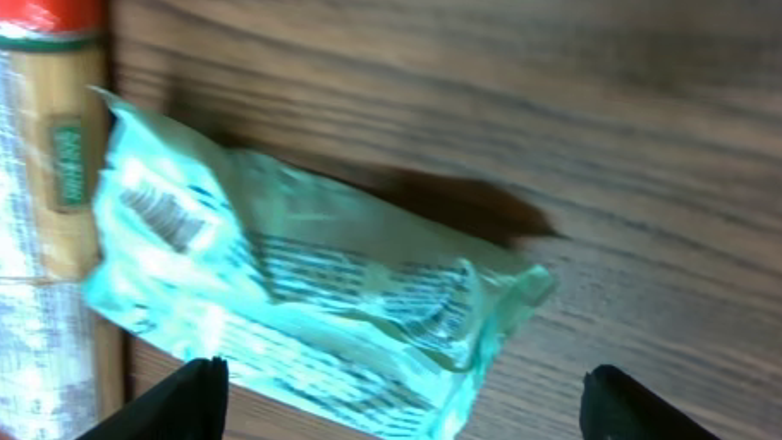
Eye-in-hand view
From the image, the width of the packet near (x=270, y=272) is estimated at 6 centimetres.
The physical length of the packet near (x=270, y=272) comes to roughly 12 centimetres.
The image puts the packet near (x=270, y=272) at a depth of 14 centimetres.
